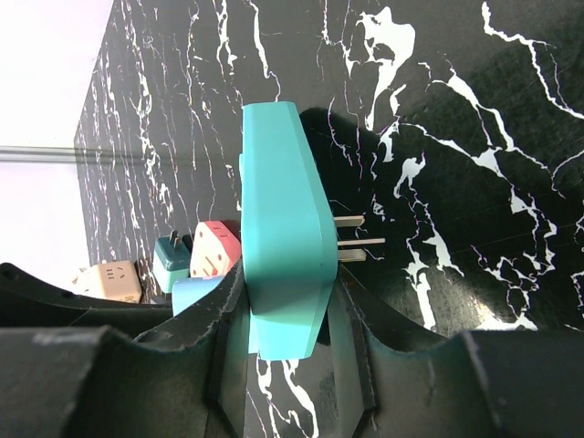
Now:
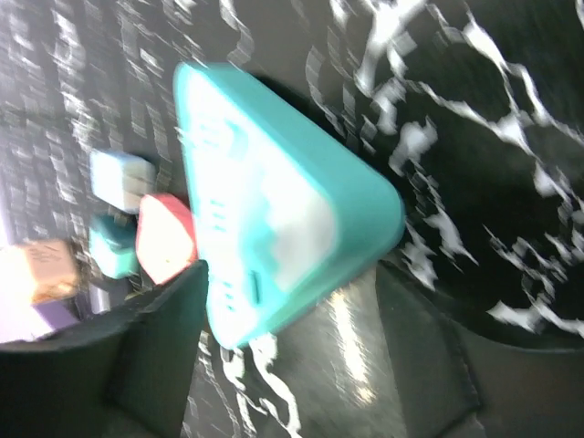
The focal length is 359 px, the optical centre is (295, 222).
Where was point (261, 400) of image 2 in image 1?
[290, 412]
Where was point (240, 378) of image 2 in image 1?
[268, 387]
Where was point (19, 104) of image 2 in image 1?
[108, 148]
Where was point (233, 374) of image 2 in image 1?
[264, 385]
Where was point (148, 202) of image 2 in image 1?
[201, 227]
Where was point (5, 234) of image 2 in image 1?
[88, 257]
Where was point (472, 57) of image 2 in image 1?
[455, 100]
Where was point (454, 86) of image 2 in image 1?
[442, 126]
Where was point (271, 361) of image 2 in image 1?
[294, 371]
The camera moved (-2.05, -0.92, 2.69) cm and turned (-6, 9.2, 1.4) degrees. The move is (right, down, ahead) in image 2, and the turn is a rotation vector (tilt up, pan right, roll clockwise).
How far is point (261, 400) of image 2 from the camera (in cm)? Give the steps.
In image 1: (290, 412)
Lens distortion: small
Without the rotation = (290, 412) rotated by (6, -9.2, -1.4) degrees = (237, 369)
Disparity in y = 369 - 400 = -31 px
Pixels from centre = 369 - 222 = 147 px
Depth = (focal length * move down - pixels from centre * move ahead) / disparity = (359 * (-0.92) - 147 * 2.69) / (-31) = (-330.28 - 395.43) / (-31) = -725.71 / (-31) = 23.4 cm
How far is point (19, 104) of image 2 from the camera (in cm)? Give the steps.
In image 1: (108, 148)
Lens distortion: small
Without the rotation = (108, 148) rotated by (6, -9.2, -1.4) degrees = (18, 103)
Disparity in x = 18 - 19 = -1 px, too small to triangulate
Estimated depth ≈ 50.4 cm
